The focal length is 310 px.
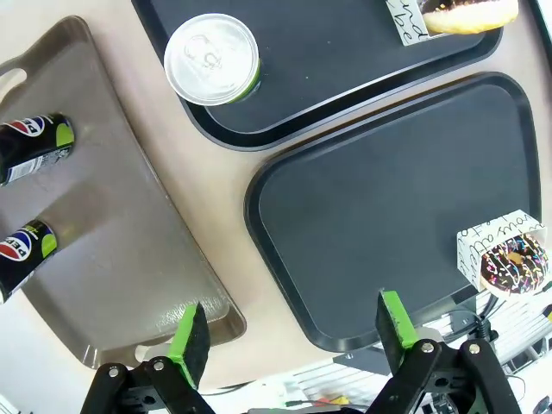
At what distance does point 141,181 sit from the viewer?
291 mm

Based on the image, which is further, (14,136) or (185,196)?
(185,196)

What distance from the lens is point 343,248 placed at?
323mm

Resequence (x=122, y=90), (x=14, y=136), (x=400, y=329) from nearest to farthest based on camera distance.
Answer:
(x=400, y=329) → (x=14, y=136) → (x=122, y=90)

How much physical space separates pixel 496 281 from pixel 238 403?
1.707 feet

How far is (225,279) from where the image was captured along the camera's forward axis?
33.7 centimetres

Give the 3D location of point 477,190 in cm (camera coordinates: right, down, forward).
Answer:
(22.6, -2.4, 30.0)

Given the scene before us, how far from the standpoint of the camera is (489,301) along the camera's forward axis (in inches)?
21.64

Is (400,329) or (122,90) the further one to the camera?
(122,90)

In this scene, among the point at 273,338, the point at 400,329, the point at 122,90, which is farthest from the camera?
the point at 273,338

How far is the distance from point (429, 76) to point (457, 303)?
28.3cm

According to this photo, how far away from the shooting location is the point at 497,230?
29.4 cm

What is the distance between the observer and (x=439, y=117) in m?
0.271

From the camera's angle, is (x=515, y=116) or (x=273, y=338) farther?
(x=273, y=338)

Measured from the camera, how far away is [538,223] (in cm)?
27.2

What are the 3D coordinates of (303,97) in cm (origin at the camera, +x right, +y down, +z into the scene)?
(2.4, -10.1, 26.6)

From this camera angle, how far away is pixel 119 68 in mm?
251

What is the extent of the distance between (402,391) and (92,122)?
1.063ft

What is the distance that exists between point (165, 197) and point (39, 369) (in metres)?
0.507

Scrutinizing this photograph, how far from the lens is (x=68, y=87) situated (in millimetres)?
252

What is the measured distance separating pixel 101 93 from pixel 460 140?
364 mm

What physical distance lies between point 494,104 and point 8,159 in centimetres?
45.4

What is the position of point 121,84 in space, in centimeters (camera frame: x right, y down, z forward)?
(-14.8, -12.1, 25.7)
